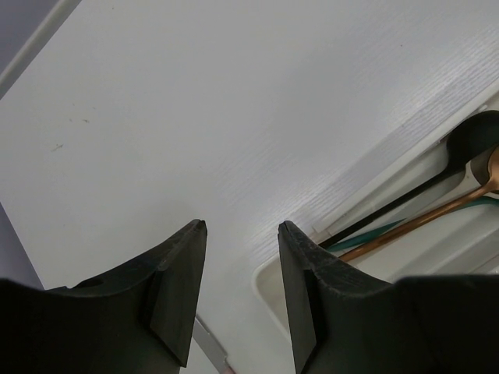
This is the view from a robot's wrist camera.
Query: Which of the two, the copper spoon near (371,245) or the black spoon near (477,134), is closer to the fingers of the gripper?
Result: The copper spoon is the closer one.
